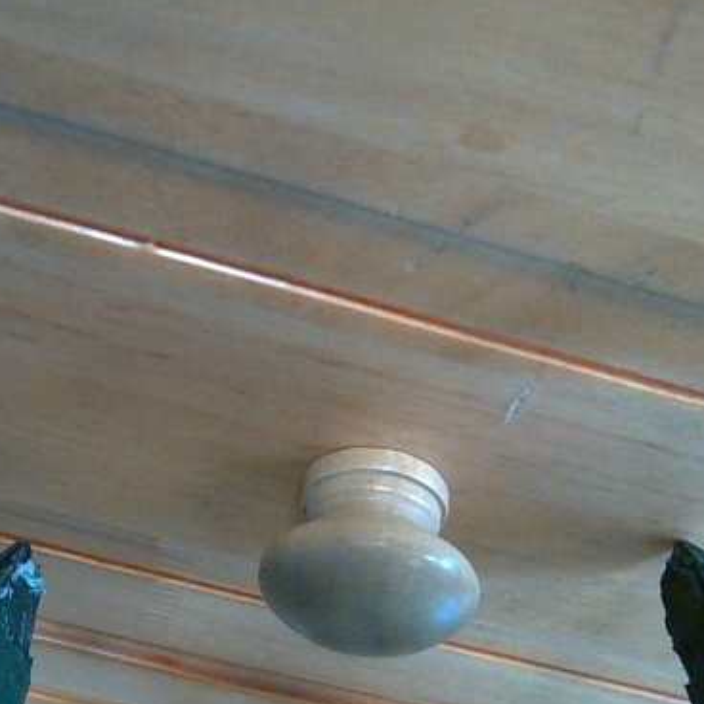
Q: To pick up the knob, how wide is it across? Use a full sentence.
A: The true width of the knob is 21 millimetres.
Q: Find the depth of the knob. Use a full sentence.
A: From the look of it, the knob is 79 millimetres from the camera.
